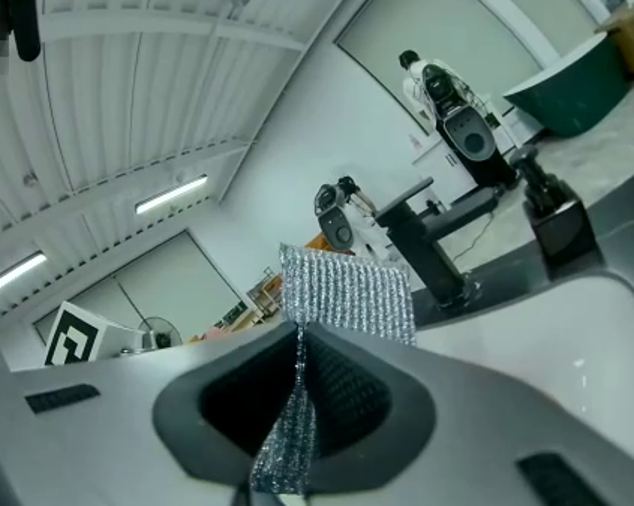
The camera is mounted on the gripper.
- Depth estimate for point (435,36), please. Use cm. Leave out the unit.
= 162
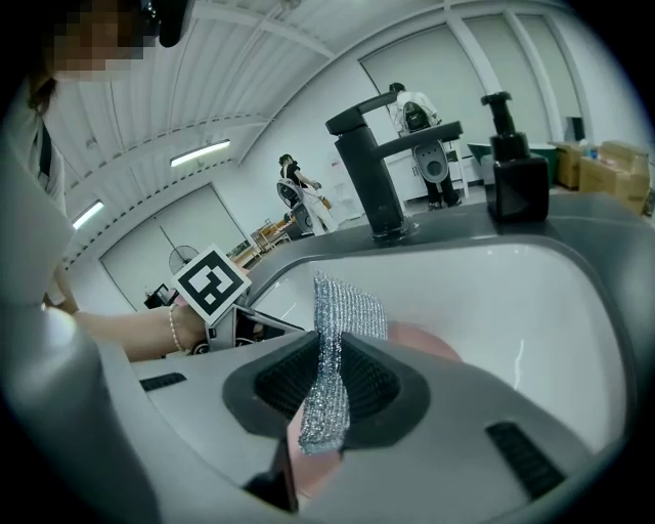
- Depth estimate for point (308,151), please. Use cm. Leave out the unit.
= 266
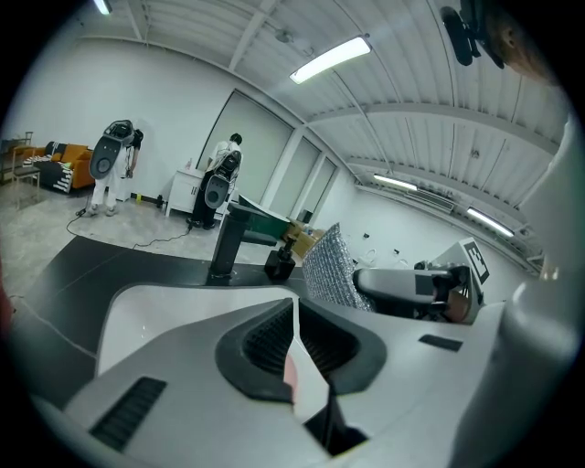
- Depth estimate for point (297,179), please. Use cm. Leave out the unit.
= 339
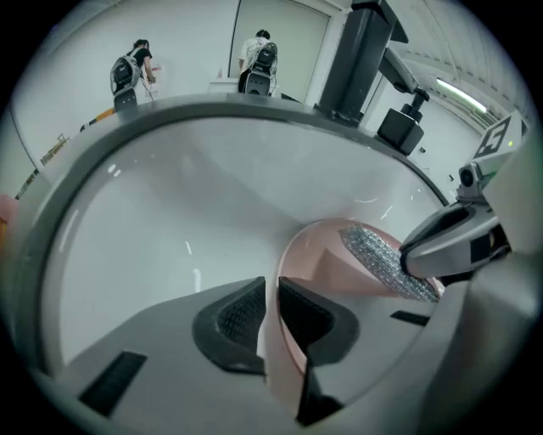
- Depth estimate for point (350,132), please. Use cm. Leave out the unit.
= 11
